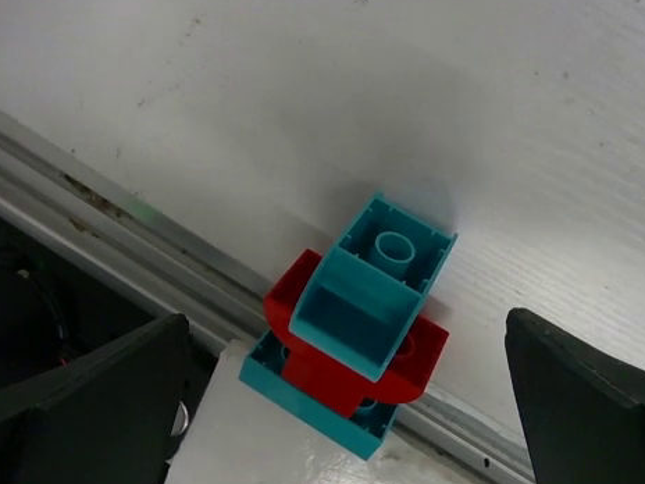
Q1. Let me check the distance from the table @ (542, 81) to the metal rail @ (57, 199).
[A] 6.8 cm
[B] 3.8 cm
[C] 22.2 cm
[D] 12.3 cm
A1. [C]

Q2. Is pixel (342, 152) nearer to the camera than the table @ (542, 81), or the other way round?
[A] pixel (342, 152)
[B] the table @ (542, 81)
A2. [B]

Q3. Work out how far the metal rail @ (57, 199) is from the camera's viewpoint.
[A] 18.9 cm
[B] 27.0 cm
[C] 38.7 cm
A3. [B]

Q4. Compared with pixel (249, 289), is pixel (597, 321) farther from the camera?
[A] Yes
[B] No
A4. [B]

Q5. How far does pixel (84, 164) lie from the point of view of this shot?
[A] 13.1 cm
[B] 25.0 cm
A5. [B]

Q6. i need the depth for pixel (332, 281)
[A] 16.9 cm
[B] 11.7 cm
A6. [A]

